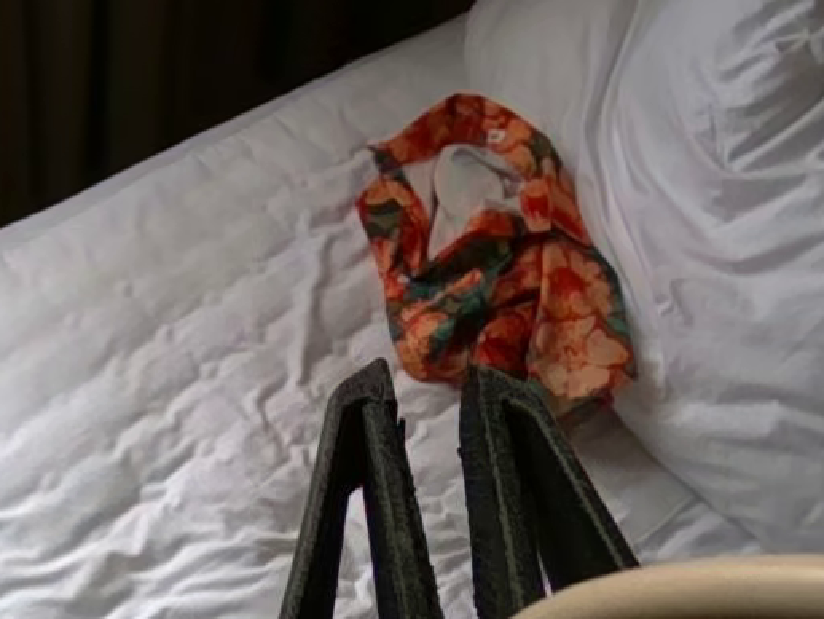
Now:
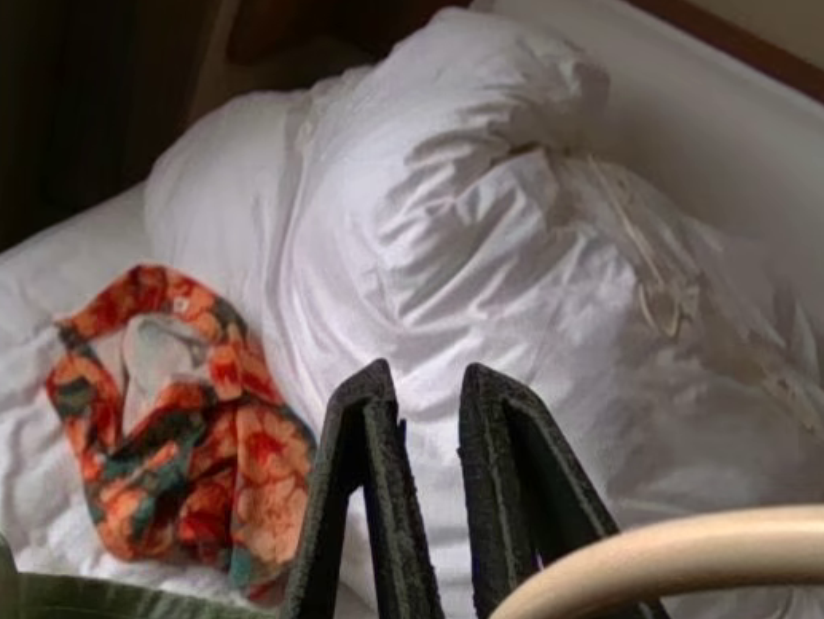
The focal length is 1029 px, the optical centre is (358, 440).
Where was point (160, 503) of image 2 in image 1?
[459, 326]
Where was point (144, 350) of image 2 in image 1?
[455, 178]
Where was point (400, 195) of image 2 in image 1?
[749, 28]
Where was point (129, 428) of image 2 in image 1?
[435, 253]
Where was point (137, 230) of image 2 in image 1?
[457, 60]
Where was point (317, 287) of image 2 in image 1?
[641, 126]
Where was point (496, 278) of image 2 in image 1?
out of view
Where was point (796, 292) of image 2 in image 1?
out of view
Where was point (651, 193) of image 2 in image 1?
out of view
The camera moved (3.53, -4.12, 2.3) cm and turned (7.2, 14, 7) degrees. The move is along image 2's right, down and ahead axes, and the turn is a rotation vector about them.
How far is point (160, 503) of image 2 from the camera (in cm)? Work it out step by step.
Same point in image 1: (459, 326)
Lens distortion: small
Without the rotation = (459, 326) rotated by (-7.2, -14, -7) degrees = (200, 460)
Disparity in y = 460 − 503 = -43 px
Pixels from centre = 460 − 440 = 20 px
Depth = (focal length × move down − pixels from centre × move ahead) / disparity = (1029 × (-4.12) − 20 × 2.3) / (-43) = (-4239.48 − 46) / (-43) = -4285.48 / (-43) = 99.7 cm
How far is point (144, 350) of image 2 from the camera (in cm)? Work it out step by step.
Same point in image 1: (455, 178)
Lens distortion: small
Without the rotation = (455, 178) rotated by (-7.2, -14, -7) degrees = (179, 316)
Disparity in x = 179 − 144 = 35 px
Pixels from centre = 179 − 358 = -179 px
Depth = (focal length × move right − pixels from centre × move ahead) / disparity = (1029 × 3.53 − (-179) × 2.3) / 35 = (3632.37 − (-411.7)) / 35 = 4044.07 / 35 = 115.5 cm
